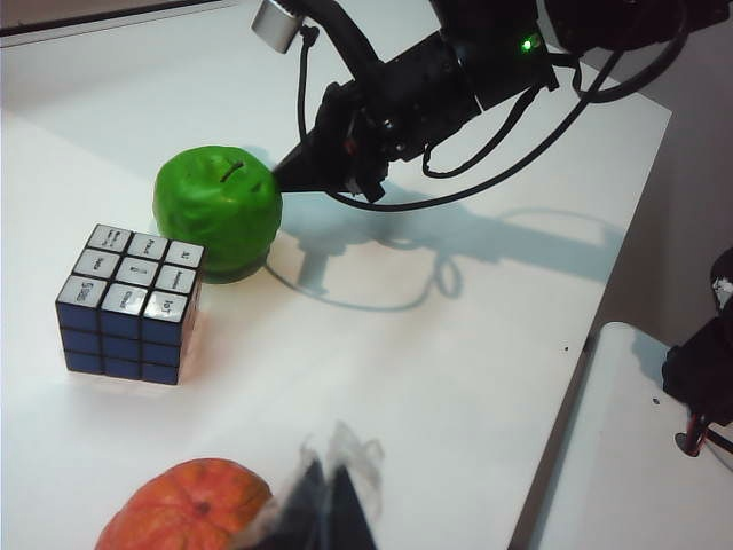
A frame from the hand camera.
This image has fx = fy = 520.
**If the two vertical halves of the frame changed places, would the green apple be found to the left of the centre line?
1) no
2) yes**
1

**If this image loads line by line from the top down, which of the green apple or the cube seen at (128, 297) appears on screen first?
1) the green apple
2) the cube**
1

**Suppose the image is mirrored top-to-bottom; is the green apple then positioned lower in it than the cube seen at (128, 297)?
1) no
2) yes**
2

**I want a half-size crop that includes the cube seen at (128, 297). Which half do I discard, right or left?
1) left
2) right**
2

